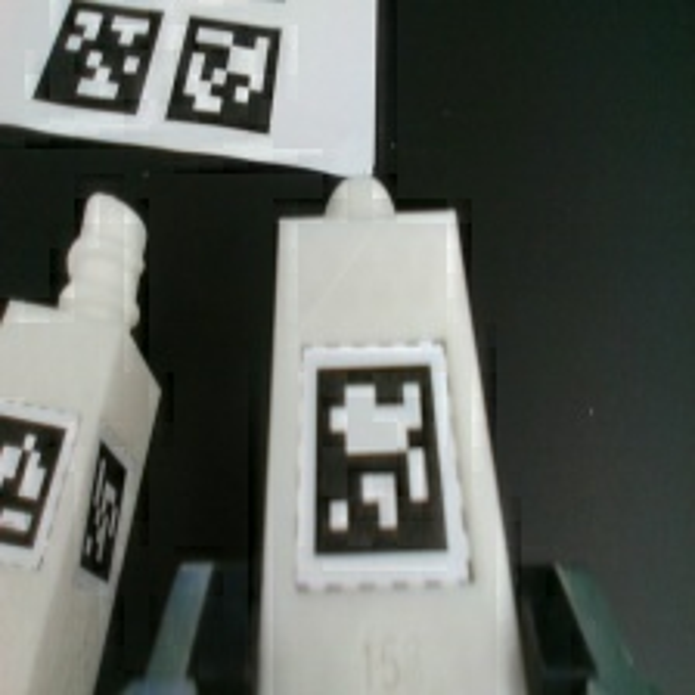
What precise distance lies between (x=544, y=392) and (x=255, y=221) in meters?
0.123

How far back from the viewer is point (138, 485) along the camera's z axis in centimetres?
16.2

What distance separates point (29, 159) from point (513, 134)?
22.1cm

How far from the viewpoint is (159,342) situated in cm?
18.4

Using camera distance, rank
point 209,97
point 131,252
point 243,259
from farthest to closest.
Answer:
1. point 209,97
2. point 243,259
3. point 131,252

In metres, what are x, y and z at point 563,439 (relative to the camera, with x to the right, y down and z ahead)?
(0.078, 0.020, 0.181)

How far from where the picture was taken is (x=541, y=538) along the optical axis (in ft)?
0.547

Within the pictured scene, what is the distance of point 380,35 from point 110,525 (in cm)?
19.0

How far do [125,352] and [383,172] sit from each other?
0.122 metres

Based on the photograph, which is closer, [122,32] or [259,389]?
[259,389]

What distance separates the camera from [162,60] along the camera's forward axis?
0.796 feet

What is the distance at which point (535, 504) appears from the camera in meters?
0.171

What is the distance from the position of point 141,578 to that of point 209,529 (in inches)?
0.85

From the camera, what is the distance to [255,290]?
0.196m

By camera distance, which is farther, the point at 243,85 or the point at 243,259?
the point at 243,85

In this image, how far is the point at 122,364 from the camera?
0.146 metres

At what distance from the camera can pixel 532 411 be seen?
0.604 feet

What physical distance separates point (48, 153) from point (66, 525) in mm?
132

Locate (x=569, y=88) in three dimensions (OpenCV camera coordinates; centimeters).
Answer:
(11.3, -7.4, 25.7)

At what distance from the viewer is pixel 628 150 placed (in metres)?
0.242

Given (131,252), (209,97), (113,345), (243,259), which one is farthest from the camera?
(209,97)

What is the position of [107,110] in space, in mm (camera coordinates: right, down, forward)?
(-114, -60, 228)

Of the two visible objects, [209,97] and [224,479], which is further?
[209,97]
